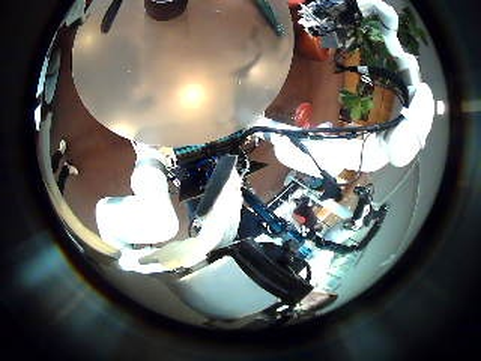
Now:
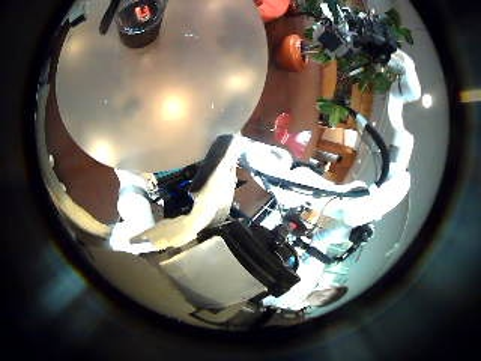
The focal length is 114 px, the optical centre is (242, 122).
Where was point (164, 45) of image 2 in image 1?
[190, 21]
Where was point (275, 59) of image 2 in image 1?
[299, 47]
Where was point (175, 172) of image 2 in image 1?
[196, 149]
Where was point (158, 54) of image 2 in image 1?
[184, 30]
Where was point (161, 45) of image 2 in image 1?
[187, 21]
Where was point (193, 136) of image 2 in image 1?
[216, 113]
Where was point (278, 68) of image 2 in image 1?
[302, 56]
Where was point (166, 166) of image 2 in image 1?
[187, 142]
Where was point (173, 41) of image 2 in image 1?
[199, 17]
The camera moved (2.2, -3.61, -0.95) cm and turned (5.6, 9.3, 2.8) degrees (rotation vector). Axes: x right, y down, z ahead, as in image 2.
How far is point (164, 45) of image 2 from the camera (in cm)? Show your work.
Same point in image 1: (190, 21)
Lens distortion: too large to triangulate
Depth ~ 24.2 cm
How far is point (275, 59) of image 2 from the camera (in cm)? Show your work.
Same point in image 1: (299, 47)
Lens distortion: too large to triangulate
Depth ~ 176.4 cm
